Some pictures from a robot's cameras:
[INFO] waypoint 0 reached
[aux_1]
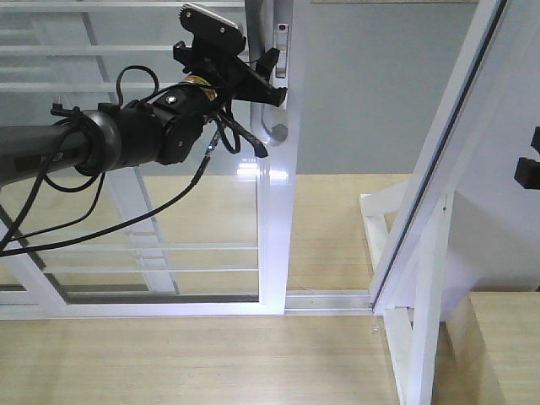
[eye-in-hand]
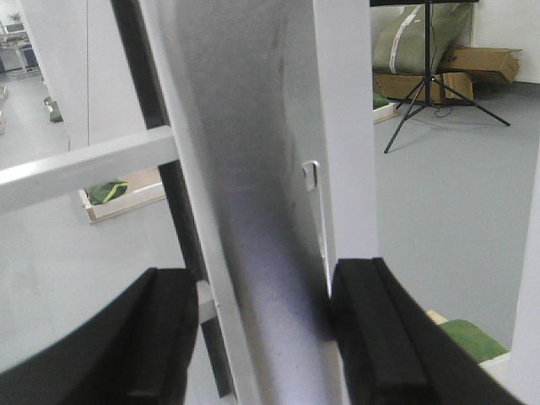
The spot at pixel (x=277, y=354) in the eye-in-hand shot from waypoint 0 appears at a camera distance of 0.4 ft.
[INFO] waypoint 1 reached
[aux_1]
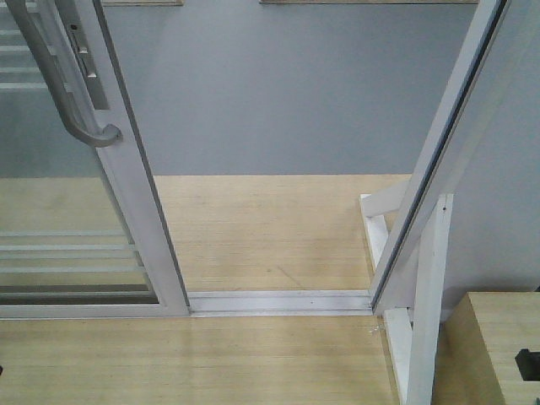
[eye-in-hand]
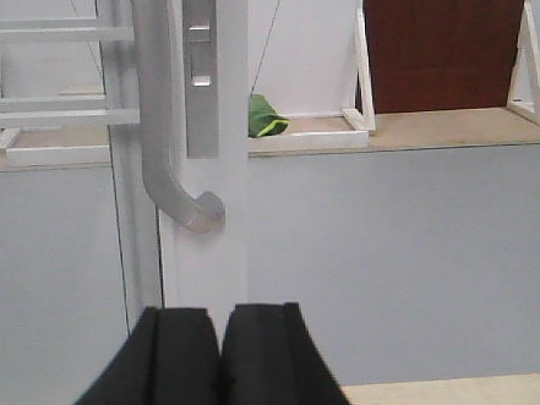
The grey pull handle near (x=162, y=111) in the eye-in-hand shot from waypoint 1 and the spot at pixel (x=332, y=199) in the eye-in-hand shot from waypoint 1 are 6.2 ft apart.
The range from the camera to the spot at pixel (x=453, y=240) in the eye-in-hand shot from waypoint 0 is 5.3 ft.
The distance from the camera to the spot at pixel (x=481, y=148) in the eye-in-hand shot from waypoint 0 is 7.5 ft.
